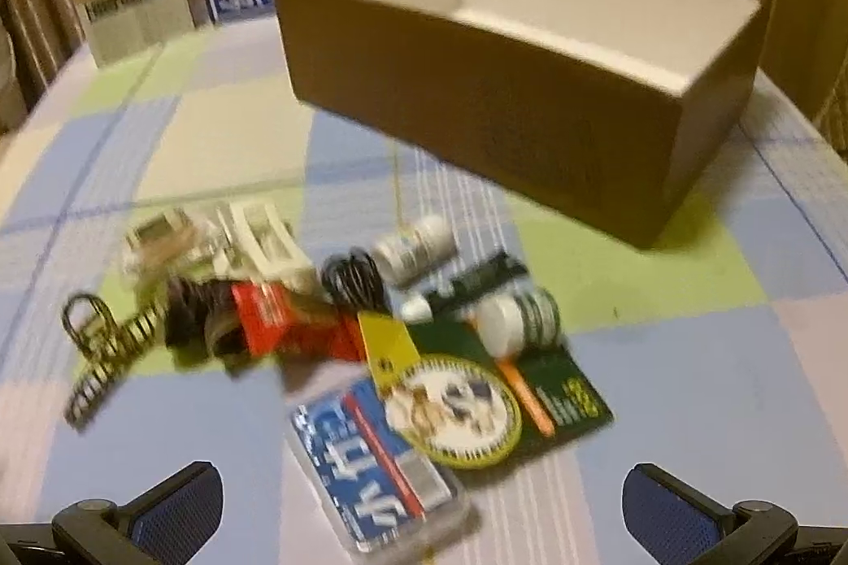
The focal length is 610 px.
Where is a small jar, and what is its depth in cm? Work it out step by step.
Pixel: (514, 323)
Edges: (477, 331), (559, 315)
Span in the image = √((559 − 477)² + (331 − 315)²) = 84 px
Physical span ≈ 4.4 cm
Distance from the camera = focal length × physical span ÷ span in the image = 610 × 4.4 ÷ 84 = 32.0 cm
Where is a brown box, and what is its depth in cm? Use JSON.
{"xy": [581, 73], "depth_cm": 31.2}
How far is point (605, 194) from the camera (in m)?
0.362
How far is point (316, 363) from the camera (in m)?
0.336
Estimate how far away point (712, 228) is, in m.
0.384
